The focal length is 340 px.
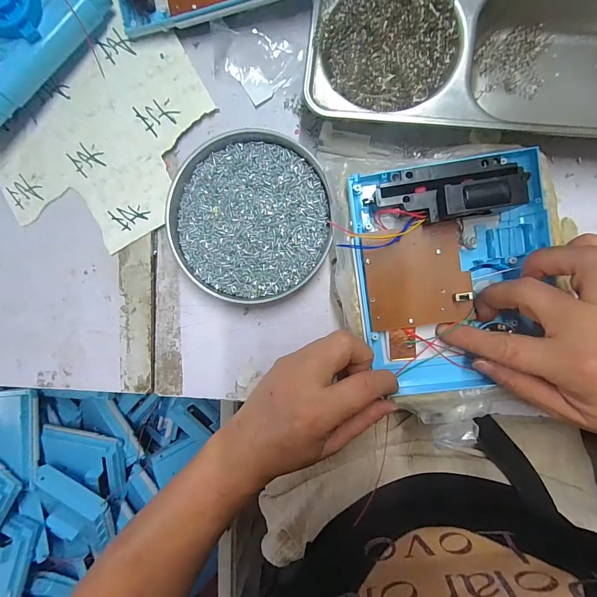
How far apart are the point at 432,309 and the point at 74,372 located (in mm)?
320

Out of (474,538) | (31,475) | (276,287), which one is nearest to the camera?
(474,538)

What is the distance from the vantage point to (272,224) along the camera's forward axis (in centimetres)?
28.8

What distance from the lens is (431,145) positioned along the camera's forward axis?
0.280 metres

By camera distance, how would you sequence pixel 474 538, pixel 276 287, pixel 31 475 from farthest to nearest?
pixel 31 475 > pixel 276 287 > pixel 474 538

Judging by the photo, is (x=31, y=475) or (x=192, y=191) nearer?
(x=192, y=191)

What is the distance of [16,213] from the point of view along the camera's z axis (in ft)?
1.032

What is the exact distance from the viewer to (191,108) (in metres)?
0.294

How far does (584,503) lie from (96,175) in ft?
1.796

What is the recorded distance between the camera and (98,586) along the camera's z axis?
25.7 centimetres

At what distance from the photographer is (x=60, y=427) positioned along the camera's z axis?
0.607m

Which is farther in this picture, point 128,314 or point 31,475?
point 31,475

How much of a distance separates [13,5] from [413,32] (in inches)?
11.87

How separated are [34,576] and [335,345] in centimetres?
73.5

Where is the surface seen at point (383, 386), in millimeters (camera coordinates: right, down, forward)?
(57, 60, 229)

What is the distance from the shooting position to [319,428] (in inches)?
8.55

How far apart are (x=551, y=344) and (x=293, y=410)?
0.532ft

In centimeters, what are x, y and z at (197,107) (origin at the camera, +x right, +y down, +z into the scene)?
(-8.7, -16.5, 29.4)

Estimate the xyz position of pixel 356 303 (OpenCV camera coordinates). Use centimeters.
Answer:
(4.4, 0.4, 25.3)

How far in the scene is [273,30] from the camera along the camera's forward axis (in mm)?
287

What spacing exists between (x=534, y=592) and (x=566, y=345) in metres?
0.125

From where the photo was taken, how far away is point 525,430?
341 millimetres

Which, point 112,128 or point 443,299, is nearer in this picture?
point 443,299
